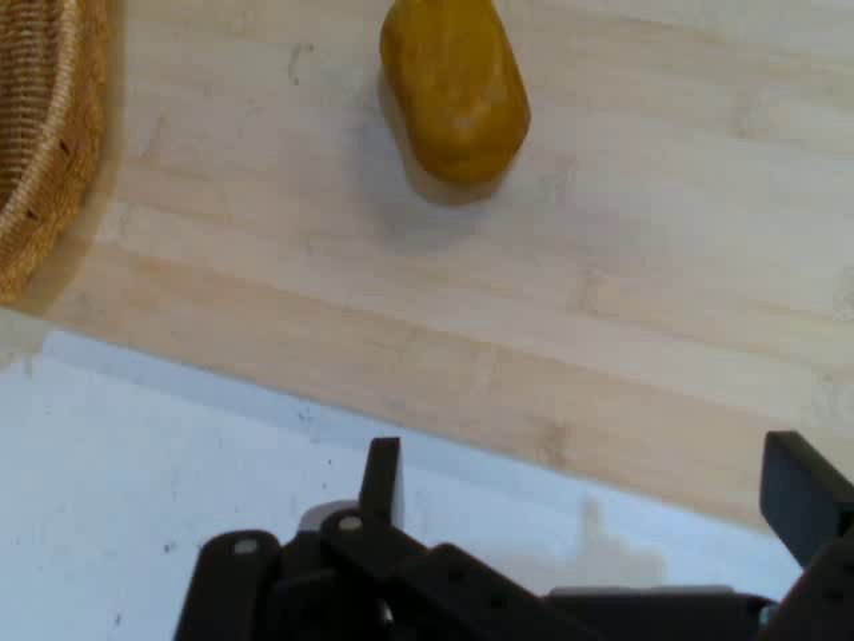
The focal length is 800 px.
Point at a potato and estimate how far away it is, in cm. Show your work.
Position in the image: (457, 91)
Endpoints: (396, 108), (520, 76)
Span in the image = sqrt((520 - 396)^2 + (108 - 76)^2) = 128 px
Actual span ≈ 5.6 cm
Depth = focal length * actual span / span in the image = 800 * 5.6 / 128 = 35.0 cm
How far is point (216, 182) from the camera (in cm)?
41.3
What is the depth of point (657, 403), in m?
0.36
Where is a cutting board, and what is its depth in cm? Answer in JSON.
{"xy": [641, 322], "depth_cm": 37.2}
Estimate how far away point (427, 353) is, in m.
0.38
